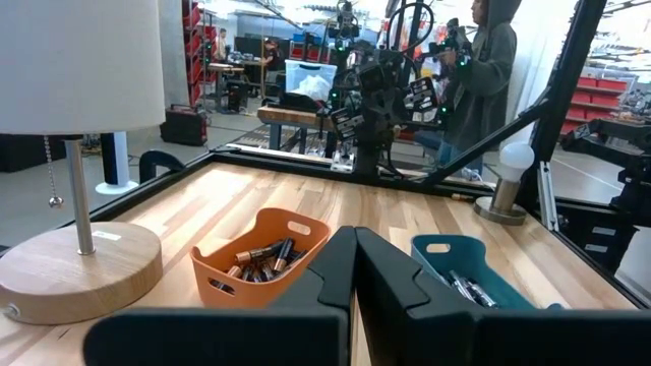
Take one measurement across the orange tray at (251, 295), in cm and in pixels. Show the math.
Actual span ~ 16.5 cm
Edge pixels: (199, 294), (324, 223)
Span in pixels = sqrt((324 - 199)**2 + (294 - 223)**2) = 144 px
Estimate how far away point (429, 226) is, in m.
0.583
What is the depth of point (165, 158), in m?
0.647
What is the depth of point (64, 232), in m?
0.368
